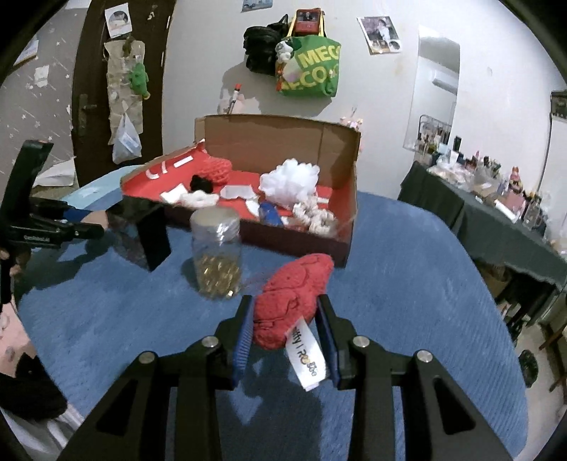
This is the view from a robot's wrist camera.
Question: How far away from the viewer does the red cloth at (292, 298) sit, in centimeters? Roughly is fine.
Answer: around 11 centimeters

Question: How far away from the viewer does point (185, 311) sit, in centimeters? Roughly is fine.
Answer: around 17 centimeters

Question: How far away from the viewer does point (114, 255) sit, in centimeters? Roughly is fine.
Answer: around 22 centimeters

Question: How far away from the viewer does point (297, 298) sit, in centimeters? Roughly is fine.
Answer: around 11 centimeters

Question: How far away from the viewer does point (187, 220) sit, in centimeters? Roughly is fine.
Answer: around 26 centimeters

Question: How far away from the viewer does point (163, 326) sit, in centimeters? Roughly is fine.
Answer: around 16 centimeters

